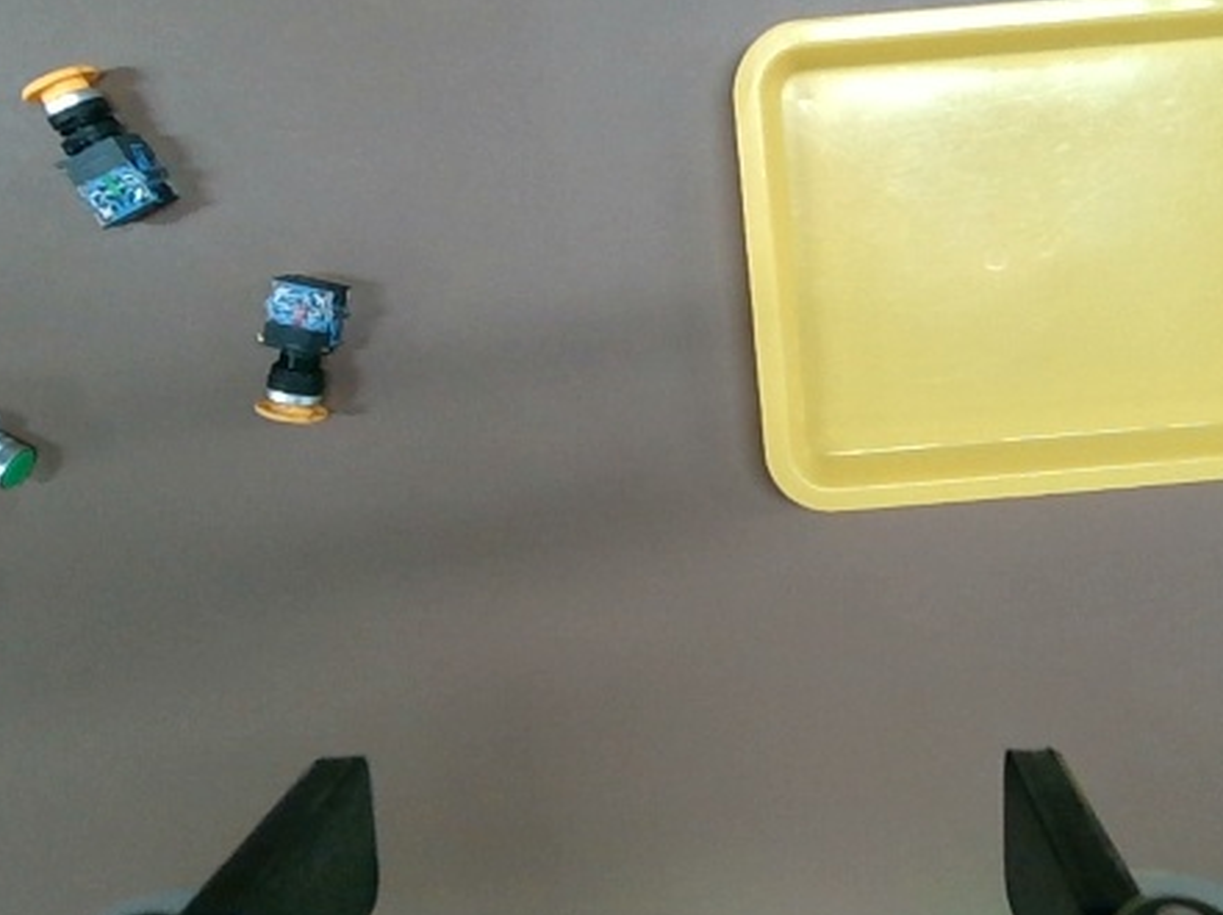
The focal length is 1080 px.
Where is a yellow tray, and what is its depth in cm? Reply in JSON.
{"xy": [1060, 237], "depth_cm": 59.4}
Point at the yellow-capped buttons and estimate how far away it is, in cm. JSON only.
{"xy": [98, 153], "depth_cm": 55.5}
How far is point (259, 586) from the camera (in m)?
0.64
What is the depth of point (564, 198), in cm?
59.0
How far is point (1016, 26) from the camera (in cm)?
55.2
